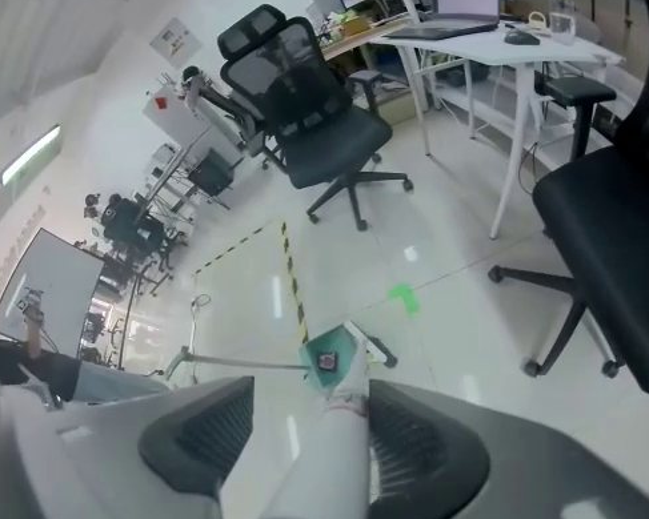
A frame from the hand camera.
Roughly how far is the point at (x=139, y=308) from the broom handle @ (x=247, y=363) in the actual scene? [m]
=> 3.68
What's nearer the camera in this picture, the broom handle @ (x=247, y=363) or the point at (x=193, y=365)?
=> broom handle @ (x=247, y=363)
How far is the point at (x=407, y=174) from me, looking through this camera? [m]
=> 1.23
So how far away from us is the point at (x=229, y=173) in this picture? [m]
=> 2.71
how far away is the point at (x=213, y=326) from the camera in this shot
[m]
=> 1.41
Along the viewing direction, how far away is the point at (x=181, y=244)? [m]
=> 2.57
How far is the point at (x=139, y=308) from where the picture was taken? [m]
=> 2.64
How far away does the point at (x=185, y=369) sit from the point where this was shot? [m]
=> 1.35
